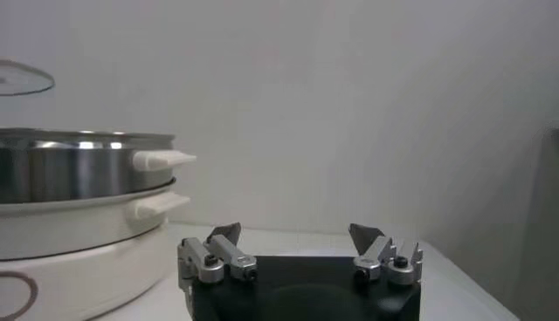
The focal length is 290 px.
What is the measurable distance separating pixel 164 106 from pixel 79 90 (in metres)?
0.233

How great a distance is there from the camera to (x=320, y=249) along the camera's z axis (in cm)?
58.0

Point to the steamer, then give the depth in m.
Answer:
[79, 164], 0.308 m

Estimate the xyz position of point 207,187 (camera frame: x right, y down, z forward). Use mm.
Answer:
(-188, 58, 723)

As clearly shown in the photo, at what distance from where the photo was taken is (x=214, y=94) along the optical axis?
69.8 cm

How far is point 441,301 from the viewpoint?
0.401 meters

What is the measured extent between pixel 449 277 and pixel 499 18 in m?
0.570

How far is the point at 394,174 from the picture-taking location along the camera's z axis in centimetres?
69.0

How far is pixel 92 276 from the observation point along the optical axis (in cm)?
32.5

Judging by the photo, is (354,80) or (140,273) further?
(354,80)

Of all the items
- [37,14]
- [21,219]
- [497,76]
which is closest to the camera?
[21,219]

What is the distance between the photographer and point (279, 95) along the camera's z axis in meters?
0.687

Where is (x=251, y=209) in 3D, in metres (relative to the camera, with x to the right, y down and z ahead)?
(-0.076, 0.114, 0.721)

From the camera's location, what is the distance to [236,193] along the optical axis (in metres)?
0.719

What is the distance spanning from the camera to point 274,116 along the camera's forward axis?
69.3 centimetres

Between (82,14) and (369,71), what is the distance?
708 mm

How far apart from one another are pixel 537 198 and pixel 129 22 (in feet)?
3.479

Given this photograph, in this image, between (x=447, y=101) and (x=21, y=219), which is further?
(x=447, y=101)
